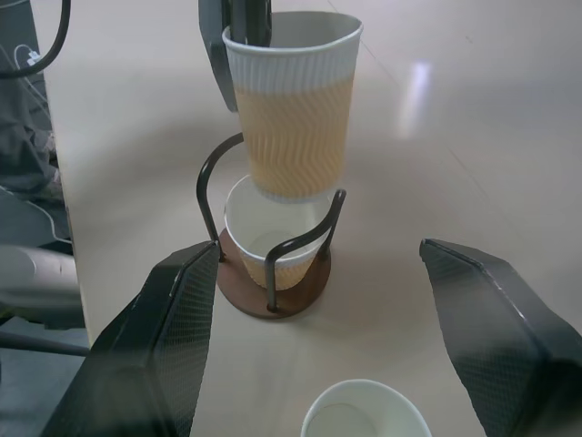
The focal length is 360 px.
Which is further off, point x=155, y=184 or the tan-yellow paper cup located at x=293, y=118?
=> point x=155, y=184
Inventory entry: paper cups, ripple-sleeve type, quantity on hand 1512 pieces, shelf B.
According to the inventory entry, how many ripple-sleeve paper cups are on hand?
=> There are 1512 pieces on hand.
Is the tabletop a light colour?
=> Yes, it is
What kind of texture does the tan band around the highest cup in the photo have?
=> Wavy, rippled ridges
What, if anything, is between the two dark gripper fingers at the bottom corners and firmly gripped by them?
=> Nothing is gripped
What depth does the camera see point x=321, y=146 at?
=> ~17.9 cm
